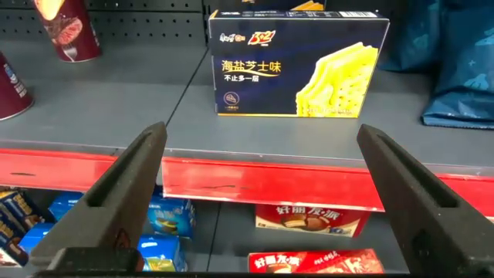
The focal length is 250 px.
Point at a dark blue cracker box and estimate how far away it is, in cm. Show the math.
Location: (296, 63)
Endpoints: (211, 58), (376, 62)
Size in pixels = sqrt((376 - 211)**2 + (62 - 58)**2) = 165 px
Actual size ~ 17.2 cm
Distance = focal length * actual size / size in pixels = 250 * 17.2 / 165 = 26.1 cm
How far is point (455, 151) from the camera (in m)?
0.252
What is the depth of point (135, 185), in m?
0.087
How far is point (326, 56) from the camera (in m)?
0.264
